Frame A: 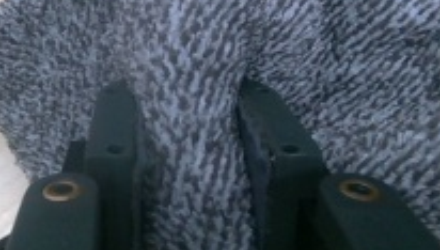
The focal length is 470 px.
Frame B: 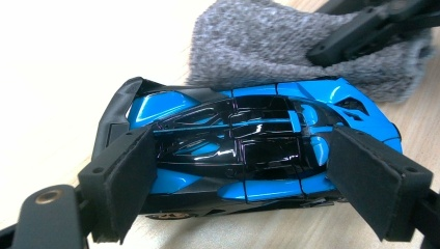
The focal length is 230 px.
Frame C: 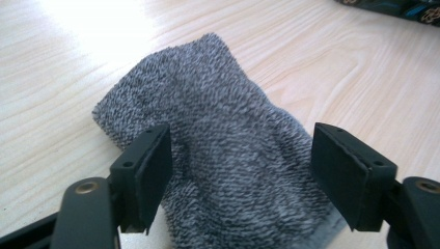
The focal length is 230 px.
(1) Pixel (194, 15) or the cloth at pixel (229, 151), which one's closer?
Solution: the cloth at pixel (229, 151)
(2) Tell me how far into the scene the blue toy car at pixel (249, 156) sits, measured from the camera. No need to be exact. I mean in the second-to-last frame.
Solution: 101 millimetres
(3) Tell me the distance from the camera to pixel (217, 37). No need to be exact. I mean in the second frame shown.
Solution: 130 millimetres
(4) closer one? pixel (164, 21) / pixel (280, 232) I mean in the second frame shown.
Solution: pixel (280, 232)
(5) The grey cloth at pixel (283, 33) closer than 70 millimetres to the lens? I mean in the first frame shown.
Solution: no
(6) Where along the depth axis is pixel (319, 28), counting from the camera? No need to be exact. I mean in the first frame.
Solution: 99 millimetres
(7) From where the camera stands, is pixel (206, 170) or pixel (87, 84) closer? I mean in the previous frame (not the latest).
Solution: pixel (206, 170)
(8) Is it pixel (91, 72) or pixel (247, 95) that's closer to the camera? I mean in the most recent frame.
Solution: pixel (247, 95)
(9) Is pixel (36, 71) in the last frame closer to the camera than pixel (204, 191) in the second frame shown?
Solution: no
